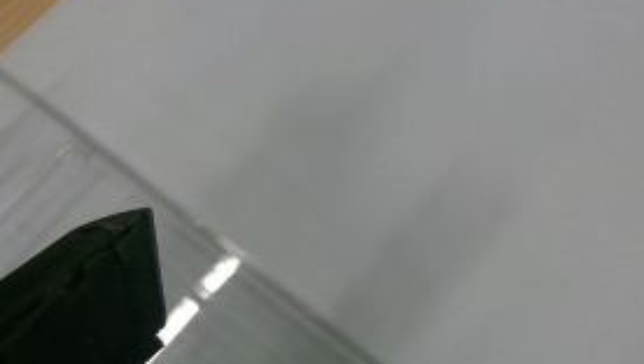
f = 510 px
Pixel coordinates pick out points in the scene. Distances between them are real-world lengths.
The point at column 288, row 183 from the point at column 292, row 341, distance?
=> ~7.9cm.
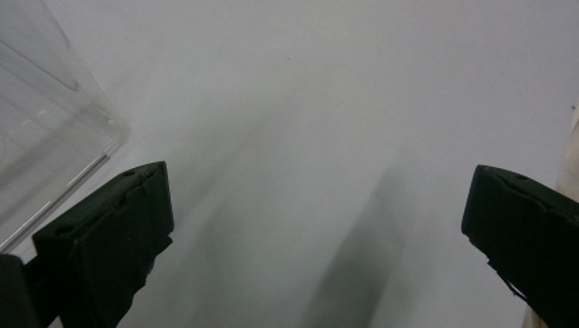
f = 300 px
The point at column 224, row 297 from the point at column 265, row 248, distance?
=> ~2.3cm.
